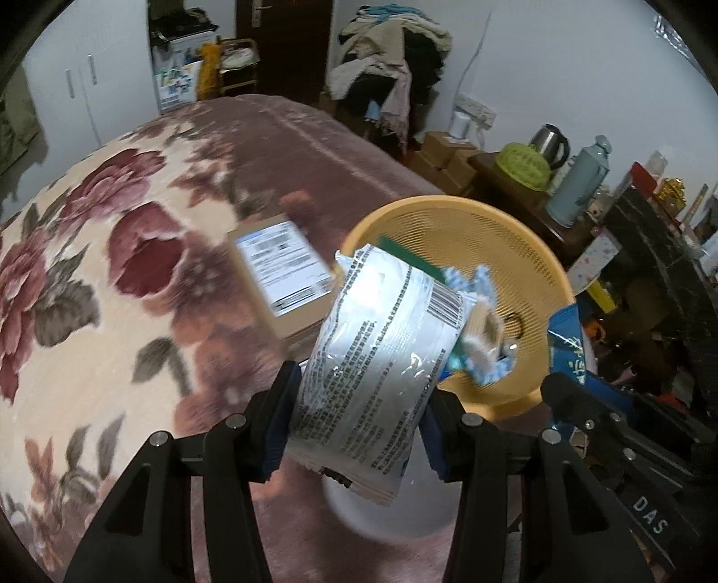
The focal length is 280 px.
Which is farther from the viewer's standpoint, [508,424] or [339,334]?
[508,424]

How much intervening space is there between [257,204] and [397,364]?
1.460ft

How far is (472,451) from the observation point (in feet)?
0.213

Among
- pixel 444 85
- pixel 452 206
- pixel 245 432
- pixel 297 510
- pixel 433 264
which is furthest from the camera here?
pixel 444 85

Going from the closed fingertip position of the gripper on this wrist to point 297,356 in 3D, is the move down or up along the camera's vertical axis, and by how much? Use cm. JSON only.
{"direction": "down", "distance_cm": 2.8}

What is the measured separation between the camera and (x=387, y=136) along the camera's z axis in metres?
1.380

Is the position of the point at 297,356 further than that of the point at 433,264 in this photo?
No

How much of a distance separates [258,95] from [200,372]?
1025 mm

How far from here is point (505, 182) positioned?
83.5 centimetres

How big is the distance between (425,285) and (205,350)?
29.7 centimetres

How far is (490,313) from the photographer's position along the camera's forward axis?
0.303 m

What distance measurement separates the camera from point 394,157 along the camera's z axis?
150.7 centimetres

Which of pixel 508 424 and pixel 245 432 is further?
pixel 508 424

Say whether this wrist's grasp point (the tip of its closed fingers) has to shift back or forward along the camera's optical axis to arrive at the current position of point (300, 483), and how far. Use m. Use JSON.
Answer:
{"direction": "forward", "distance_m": 0.105}

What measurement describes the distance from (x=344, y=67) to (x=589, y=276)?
1540 mm

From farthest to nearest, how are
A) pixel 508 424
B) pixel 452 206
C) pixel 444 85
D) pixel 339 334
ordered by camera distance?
1. pixel 444 85
2. pixel 452 206
3. pixel 508 424
4. pixel 339 334

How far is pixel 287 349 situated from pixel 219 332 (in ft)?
0.380

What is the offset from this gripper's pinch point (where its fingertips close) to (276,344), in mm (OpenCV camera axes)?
(-85, 13, 146)

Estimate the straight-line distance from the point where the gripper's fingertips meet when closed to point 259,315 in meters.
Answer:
0.195

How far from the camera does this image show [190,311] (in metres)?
0.327

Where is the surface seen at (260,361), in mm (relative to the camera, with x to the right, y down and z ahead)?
(-114, 73, 306)

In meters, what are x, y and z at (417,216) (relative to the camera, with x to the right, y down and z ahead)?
(0.077, -0.108, 0.346)

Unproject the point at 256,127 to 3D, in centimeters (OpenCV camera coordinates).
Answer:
(-26.0, -44.1, 57.7)

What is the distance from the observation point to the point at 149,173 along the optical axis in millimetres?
485

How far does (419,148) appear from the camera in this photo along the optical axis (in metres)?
1.466

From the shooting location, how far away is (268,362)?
30.8 cm

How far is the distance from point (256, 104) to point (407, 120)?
88.2cm
